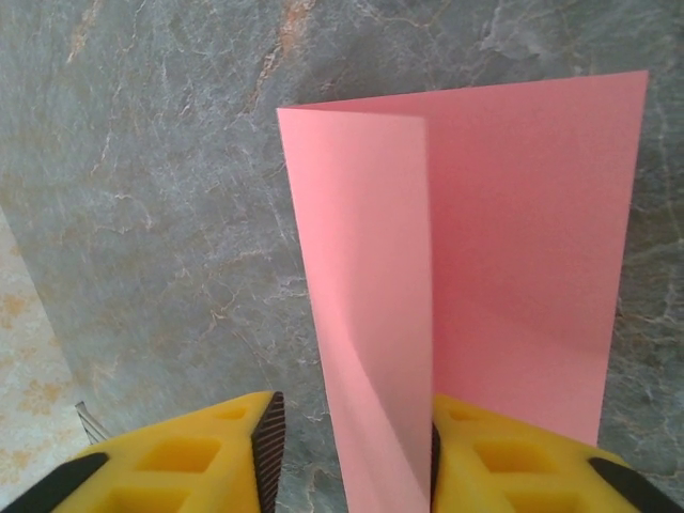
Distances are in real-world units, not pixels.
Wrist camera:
range the spot at (469,368) to the spot at (258,47): 4.8 inches
proximity winner the spot at (45,245) vs the spot at (485,286): the spot at (485,286)
estimated depth of the spot at (281,206): 6.1 inches
more remote of the spot at (462,280) and the spot at (33,70): the spot at (33,70)
the spot at (258,47) distance from viewpoint: 5.4 inches
distance between the spot at (33,70) and the spot at (45,245): 8.0 inches
real distance the spot at (281,206) to the spot at (462,280): 3.0 inches
the spot at (469,368) depth: 4.7 inches
